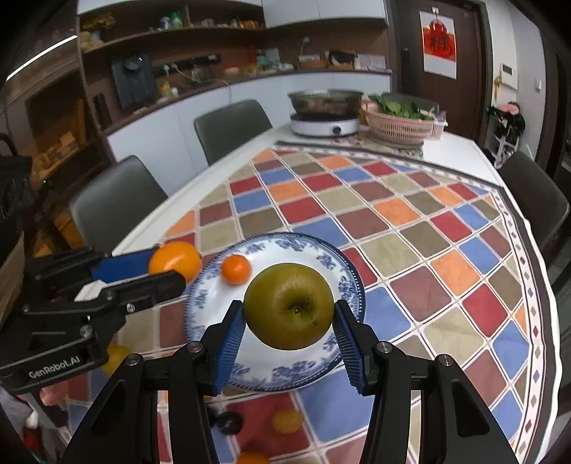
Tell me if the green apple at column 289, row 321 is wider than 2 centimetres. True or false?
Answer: true
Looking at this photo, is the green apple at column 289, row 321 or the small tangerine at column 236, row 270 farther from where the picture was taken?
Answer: small tangerine
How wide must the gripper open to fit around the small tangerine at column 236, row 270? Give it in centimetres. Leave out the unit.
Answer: 4.0
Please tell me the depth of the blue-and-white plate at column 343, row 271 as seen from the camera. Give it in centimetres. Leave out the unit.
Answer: 26.3
